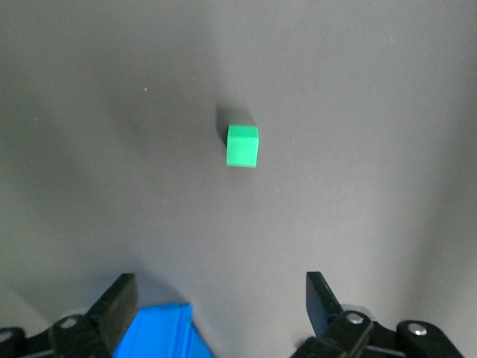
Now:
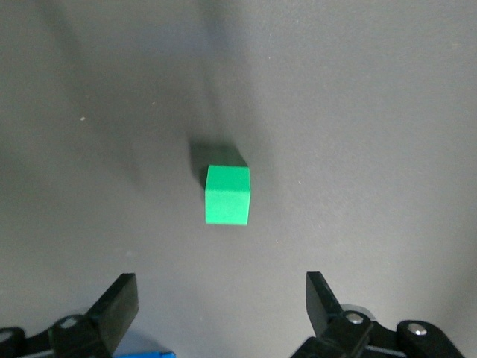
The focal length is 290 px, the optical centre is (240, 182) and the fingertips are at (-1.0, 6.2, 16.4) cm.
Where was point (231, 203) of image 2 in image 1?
[245, 149]
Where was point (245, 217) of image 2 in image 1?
[254, 160]
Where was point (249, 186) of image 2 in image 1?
[257, 137]
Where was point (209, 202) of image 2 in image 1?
[229, 148]
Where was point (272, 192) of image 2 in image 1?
[273, 148]
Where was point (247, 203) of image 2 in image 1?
[256, 151]
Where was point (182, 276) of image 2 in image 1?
[203, 223]
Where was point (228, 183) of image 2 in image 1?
[243, 134]
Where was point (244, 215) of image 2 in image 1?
[254, 159]
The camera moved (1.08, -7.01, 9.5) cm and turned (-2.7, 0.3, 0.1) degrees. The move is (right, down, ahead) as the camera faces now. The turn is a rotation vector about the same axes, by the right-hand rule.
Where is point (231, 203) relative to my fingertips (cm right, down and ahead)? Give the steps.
Match in image 1: (245, 149)
Lens distortion: small
Without the rotation = (245, 149) rotated by (2.7, -0.3, -0.1) degrees = (243, 135)
Parallax in y = 135 - 203 = -68 px
Pixels from centre = 135 - 182 = -47 px
Depth = (focal length * move down - pixels from centre * move ahead) / parallax = (290 * (-7.01) - (-47) * 9.5) / (-68) = (-2032.9 - (-446.5)) / (-68) = -1586.4 / (-68) = 23.3 cm
Right of the camera = (x - centre x) * depth / focal length = (231 - 240) * 23.3 / 290 = -0.7 cm
Down from the camera = (y - centre y) * depth / focal length = (203 - 182) * 23.3 / 290 = 1.7 cm
Offset = (right, down, depth) - fingertips = (-0.7, 1.7, 23.3) - (-1.0, 6.2, 16.4) = (0.3, -4.5, 6.9) cm
Between the fingers? no
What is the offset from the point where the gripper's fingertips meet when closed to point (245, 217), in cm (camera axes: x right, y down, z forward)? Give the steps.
Match in image 1: (254, 160)
Lens distortion: small
Without the rotation = (254, 160) rotated by (2.7, -0.3, -0.1) degrees = (252, 146)
Parallax in y = 146 - 217 = -71 px
Pixels from centre = 146 - 182 = -36 px
Depth = (focal length * move down - pixels from centre * move ahead) / parallax = (290 * (-7.01) - (-36) * 9.5) / (-71) = (-2032.9 - (-342)) / (-71) = -1690.9 / (-71) = 23.8 cm
Right of the camera = (x - centre x) * depth / focal length = (245 - 240) * 23.8 / 290 = 0.4 cm
Down from the camera = (y - centre y) * depth / focal length = (217 - 182) * 23.8 / 290 = 2.9 cm
Offset = (right, down, depth) - fingertips = (0.4, 2.9, 23.8) - (-1.0, 6.2, 16.4) = (1.4, -3.3, 7.4) cm
Between the fingers? no
